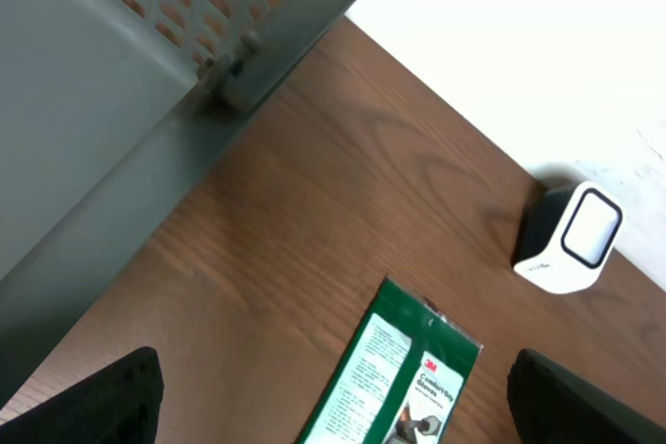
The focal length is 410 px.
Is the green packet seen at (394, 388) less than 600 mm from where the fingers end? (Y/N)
Y

